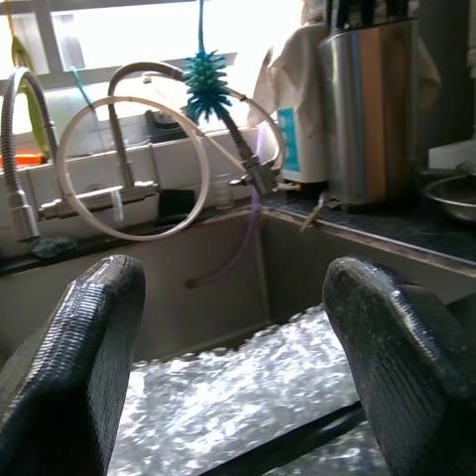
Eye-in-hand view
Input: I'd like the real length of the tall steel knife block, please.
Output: It's 222 millimetres long.
